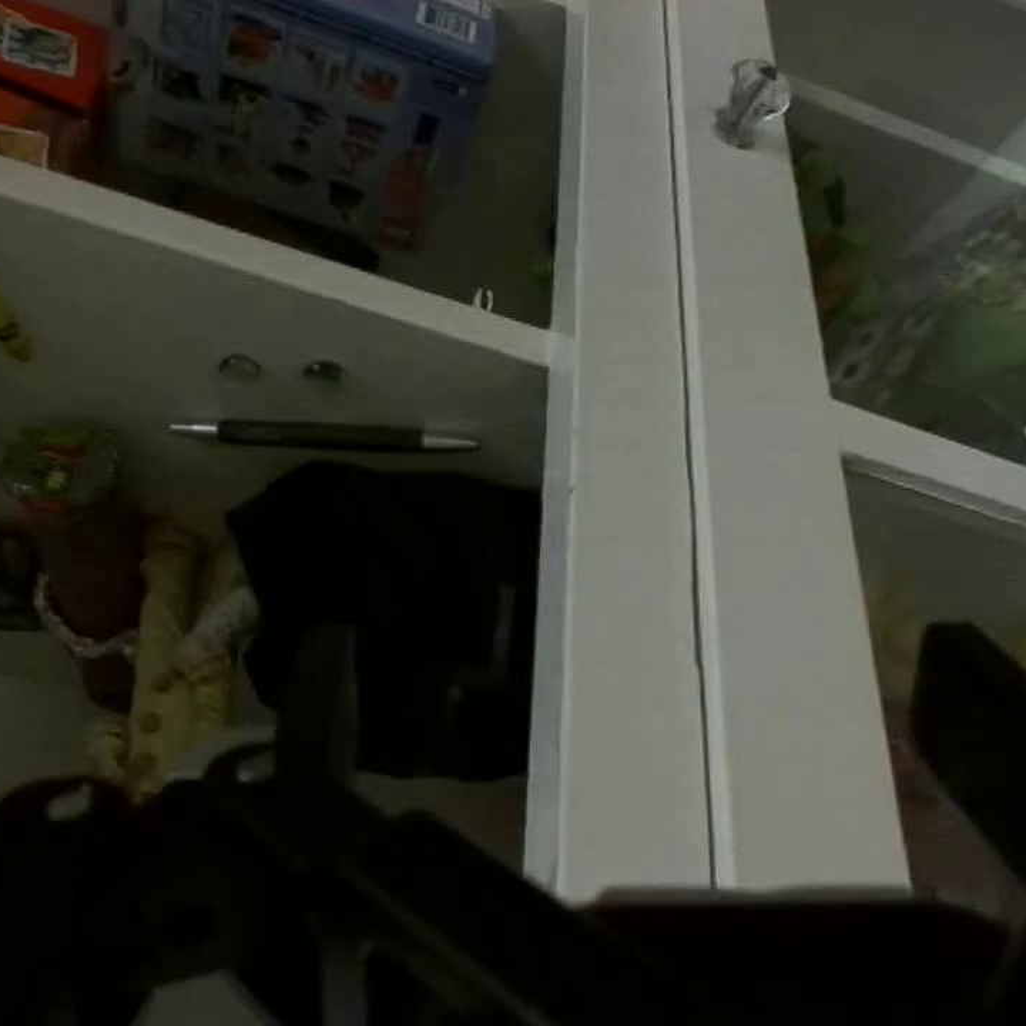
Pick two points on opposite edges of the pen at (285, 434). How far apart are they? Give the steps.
Actual span ~ 13.6 cm
Opposite edges: (168, 430), (479, 442)
Span in pixels = sqrt((479 - 168)**2 + (442 - 430)**2) = 311 px
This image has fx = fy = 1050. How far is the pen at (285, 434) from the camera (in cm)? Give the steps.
Distance = focal length * actual span / span in pixels = 1050 * 13.6 / 311 = 45.9 cm
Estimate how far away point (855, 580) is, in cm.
34.4
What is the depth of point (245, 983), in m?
0.113
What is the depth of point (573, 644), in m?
0.307
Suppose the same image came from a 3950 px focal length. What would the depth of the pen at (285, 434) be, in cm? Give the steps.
Distance = focal length * actual span / span in pixels = 3950 * 13.6 / 311 = 172.7 cm
